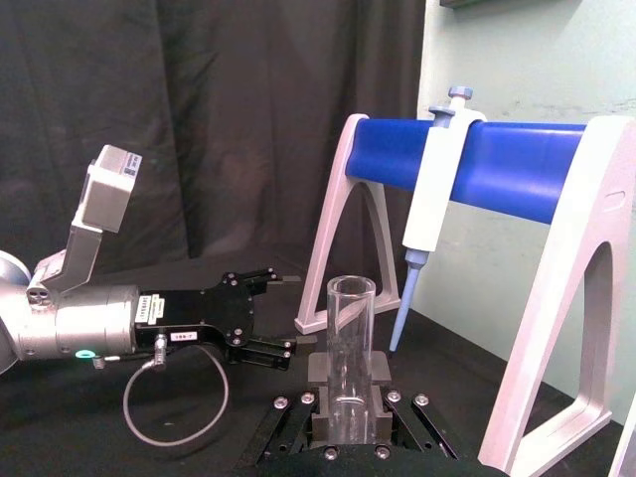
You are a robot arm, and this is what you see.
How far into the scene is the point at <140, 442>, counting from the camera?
From the viewpoint of this photo, the point at <140, 442> is 34.6cm away.
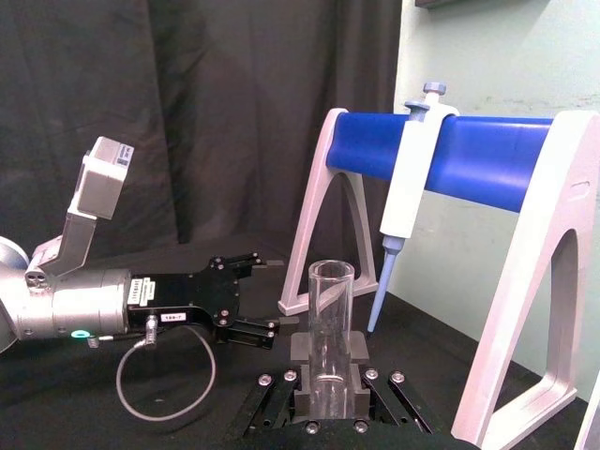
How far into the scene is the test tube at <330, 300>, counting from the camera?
From the viewpoint of this photo, the test tube at <330, 300> is 13.4cm away.
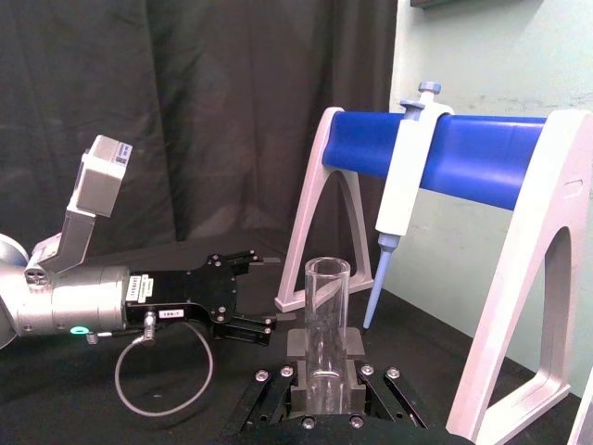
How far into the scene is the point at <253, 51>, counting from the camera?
From the viewpoint of this photo, the point at <253, 51> is 72.3cm away.
